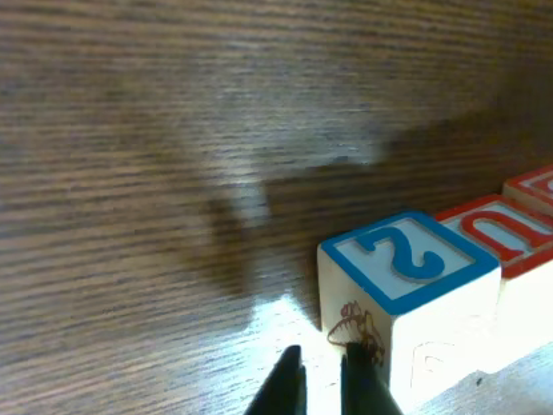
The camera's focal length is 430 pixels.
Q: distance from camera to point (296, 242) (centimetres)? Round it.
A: 10
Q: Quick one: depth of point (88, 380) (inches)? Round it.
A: 4
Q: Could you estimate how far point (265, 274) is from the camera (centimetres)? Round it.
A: 10
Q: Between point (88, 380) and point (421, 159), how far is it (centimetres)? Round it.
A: 9
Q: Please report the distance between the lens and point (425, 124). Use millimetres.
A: 100
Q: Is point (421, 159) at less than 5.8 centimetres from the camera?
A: No.
